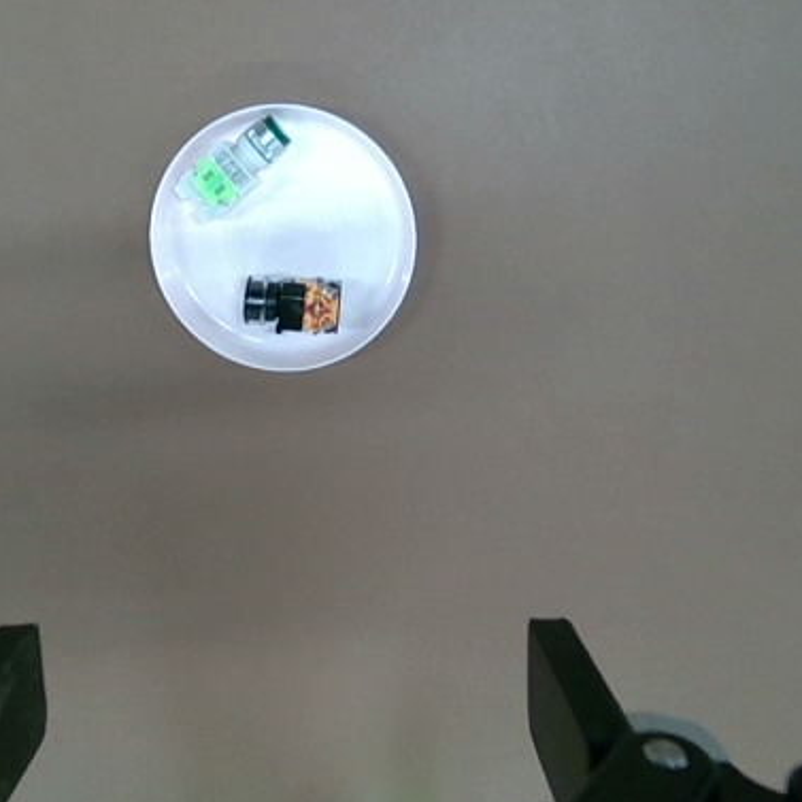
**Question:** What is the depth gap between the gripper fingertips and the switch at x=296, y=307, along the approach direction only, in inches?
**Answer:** 16.1 inches

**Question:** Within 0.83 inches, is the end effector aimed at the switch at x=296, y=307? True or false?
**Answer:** false

